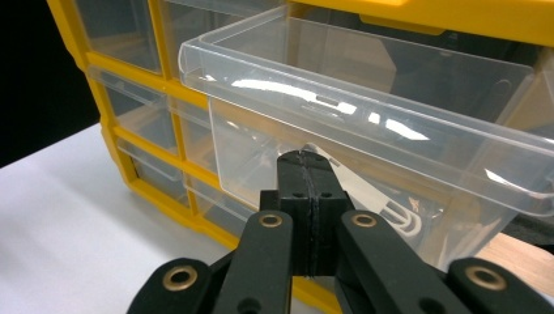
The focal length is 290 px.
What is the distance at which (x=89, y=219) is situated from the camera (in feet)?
1.286

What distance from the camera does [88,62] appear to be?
0.305 metres

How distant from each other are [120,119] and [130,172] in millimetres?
93

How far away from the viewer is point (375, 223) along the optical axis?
74 mm

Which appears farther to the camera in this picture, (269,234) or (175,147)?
(175,147)

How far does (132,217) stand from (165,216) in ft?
0.148

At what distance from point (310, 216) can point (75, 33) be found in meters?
0.325

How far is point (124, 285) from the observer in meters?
0.324

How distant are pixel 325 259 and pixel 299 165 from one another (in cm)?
4.1

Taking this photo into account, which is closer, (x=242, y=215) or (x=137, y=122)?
(x=242, y=215)

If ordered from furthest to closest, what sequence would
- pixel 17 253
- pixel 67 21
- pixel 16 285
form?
pixel 17 253
pixel 16 285
pixel 67 21

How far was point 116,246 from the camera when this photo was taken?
36.3 cm

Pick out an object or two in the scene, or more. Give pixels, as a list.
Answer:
- drawer (365,123)

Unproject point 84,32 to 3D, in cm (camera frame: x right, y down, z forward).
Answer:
(-19.6, -12.7, 28.7)

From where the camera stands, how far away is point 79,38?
0.289 meters

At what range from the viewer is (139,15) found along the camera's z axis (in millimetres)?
231

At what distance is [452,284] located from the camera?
5.8 cm

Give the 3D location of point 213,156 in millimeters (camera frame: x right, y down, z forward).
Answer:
(-62, 0, 284)
